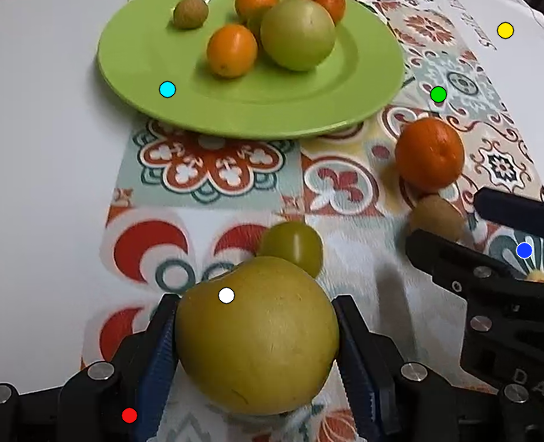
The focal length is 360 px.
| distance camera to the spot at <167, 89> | 20.0 cm. |
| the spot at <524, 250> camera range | 18.6 cm. |
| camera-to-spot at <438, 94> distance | 25.0 cm. |
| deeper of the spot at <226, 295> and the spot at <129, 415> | The spot at <226, 295>. |
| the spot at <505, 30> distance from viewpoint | 36.0 cm. |
